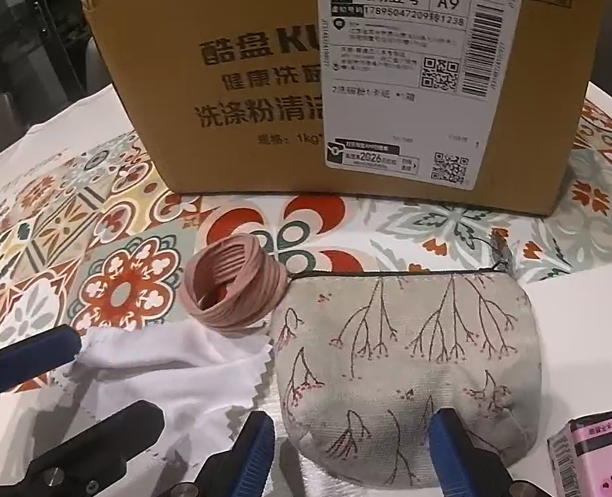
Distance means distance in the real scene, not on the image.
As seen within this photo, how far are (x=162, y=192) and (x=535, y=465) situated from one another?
26.2cm

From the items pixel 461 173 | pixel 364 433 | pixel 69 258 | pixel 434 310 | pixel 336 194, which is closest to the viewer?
pixel 364 433

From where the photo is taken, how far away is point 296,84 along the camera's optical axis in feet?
0.514

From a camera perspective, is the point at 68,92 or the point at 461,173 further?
the point at 68,92

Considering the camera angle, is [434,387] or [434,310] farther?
[434,310]

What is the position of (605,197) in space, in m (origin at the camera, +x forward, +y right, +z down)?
(0.172, 0.172, -0.039)

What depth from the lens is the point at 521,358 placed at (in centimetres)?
10.9

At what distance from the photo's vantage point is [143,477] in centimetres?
12.0

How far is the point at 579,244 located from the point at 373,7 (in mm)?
144

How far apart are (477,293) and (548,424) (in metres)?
0.057

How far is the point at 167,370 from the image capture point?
0.146 m

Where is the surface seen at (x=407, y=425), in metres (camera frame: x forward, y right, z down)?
(0.104, 0.031, 0.054)

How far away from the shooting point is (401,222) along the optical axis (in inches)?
7.22

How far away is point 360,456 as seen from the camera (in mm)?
104

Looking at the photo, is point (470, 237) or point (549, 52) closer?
point (549, 52)

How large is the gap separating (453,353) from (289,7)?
0.471 ft

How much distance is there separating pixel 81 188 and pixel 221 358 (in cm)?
25.1

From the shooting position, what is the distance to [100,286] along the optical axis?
0.202 meters

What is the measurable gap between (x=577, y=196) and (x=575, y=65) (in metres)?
0.097

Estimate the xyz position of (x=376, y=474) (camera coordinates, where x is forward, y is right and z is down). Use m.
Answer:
(0.104, 0.021, 0.071)

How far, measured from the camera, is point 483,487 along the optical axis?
0.067 metres

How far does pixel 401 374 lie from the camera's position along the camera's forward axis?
0.114 meters

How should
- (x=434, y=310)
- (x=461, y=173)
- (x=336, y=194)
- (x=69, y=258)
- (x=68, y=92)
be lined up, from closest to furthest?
(x=434, y=310) → (x=461, y=173) → (x=336, y=194) → (x=69, y=258) → (x=68, y=92)
